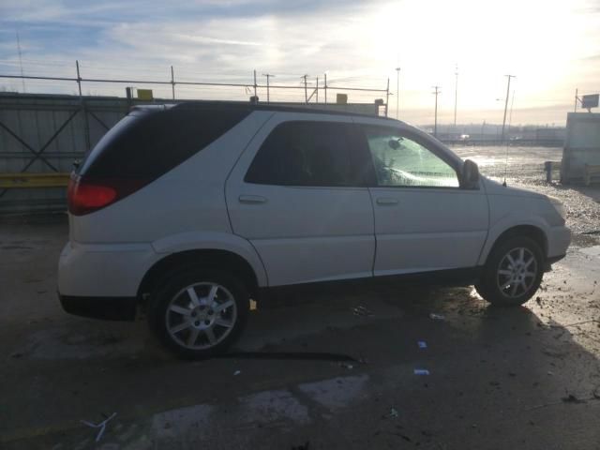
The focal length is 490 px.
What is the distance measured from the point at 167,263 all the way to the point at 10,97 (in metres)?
8.59

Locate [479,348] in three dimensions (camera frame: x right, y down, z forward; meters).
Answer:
(1.54, 1.06, 4.18)

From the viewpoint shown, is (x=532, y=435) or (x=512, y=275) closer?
(x=532, y=435)

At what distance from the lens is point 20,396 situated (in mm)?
3316

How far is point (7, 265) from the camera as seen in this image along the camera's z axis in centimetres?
657

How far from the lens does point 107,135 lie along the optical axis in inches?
148

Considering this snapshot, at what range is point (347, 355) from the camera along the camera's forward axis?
3.99 meters

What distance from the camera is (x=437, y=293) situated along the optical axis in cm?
557

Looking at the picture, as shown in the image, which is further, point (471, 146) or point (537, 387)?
point (471, 146)

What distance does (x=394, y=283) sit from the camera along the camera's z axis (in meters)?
4.47

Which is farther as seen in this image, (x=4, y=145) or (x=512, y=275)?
(x=4, y=145)

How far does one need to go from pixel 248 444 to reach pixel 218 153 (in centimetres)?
207

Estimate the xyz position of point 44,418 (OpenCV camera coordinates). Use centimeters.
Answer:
(-161, 122, 306)

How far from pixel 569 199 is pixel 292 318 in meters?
11.0

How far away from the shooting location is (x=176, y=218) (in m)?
3.55

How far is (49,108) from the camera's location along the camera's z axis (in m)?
10.3

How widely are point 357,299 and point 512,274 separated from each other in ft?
5.32

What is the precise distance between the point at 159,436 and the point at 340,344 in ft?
5.85

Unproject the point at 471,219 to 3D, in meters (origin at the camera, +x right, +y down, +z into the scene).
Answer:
(1.65, -0.05, 4.67)

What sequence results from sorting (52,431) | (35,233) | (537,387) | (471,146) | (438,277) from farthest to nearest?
(471,146) → (35,233) → (438,277) → (537,387) → (52,431)

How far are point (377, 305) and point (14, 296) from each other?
3951mm

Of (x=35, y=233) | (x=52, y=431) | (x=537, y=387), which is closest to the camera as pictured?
(x=52, y=431)

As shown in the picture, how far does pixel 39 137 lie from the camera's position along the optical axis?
10.4 metres
